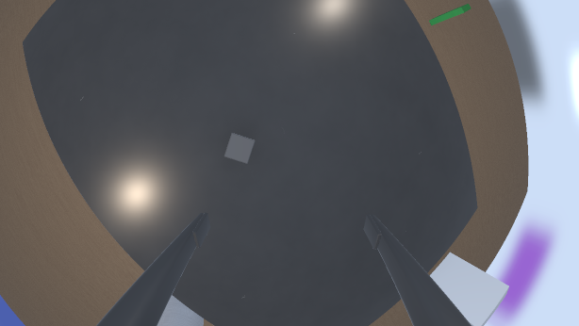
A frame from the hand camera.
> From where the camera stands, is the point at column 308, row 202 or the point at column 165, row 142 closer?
the point at column 165, row 142
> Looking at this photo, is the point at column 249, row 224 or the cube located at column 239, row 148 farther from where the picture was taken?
the point at column 249, row 224
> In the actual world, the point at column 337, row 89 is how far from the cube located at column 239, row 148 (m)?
0.126 m
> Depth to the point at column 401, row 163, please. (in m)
0.265 m
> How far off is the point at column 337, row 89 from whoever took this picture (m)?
0.227 m
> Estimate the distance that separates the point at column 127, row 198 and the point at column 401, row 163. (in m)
0.341 m
